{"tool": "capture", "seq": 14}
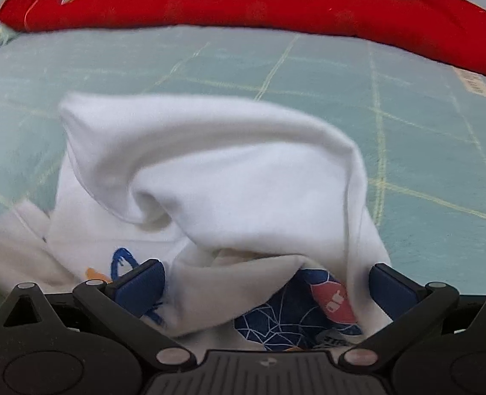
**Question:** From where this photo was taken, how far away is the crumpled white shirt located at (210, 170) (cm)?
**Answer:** 11.3

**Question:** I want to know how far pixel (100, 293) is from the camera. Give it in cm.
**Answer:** 8.4

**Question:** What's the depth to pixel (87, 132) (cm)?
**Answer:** 10.8

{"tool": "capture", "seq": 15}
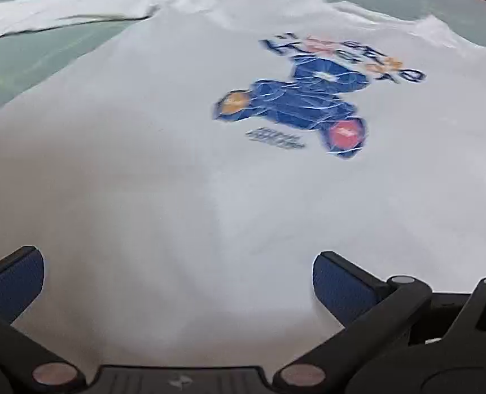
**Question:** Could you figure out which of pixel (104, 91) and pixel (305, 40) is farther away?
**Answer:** pixel (305, 40)

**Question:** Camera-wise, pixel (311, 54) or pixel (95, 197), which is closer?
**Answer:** pixel (95, 197)

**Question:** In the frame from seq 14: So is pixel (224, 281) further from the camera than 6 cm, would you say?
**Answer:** yes

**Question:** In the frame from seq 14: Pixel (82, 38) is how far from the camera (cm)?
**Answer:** 65.3

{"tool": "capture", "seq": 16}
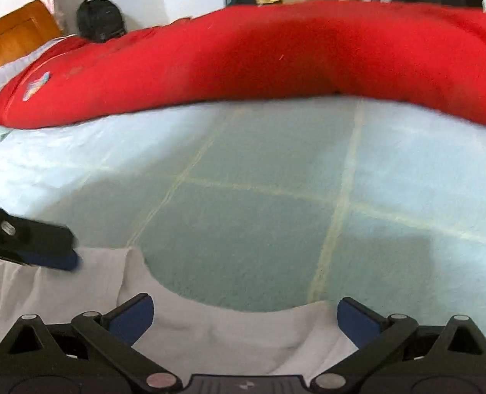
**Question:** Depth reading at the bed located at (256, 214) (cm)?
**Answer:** 21.6

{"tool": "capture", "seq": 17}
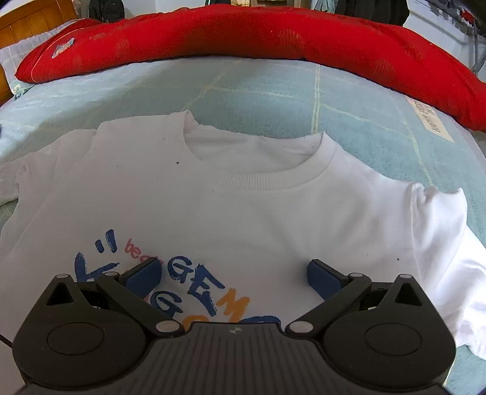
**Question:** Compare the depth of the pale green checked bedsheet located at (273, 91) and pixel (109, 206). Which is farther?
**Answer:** pale green checked bedsheet located at (273, 91)

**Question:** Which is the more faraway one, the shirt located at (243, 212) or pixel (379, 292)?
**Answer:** shirt located at (243, 212)

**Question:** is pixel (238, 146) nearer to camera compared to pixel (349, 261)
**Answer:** no

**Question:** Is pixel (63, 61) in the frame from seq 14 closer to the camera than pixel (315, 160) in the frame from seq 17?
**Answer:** no

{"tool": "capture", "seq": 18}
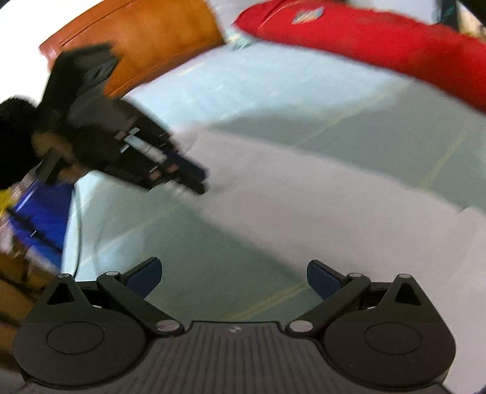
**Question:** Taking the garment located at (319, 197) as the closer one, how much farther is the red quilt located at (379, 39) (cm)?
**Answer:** 9.5

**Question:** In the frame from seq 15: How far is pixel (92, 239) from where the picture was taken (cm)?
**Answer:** 19.1

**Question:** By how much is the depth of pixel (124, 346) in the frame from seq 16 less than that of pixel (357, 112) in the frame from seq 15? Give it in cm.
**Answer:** 21.4

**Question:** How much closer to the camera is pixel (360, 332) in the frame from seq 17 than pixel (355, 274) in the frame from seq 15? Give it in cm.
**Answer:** 6.2

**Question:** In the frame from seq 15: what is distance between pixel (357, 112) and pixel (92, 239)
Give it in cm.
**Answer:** 19.3

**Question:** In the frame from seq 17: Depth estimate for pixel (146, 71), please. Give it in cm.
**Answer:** 37.1

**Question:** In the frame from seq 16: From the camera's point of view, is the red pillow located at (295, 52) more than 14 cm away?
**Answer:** yes

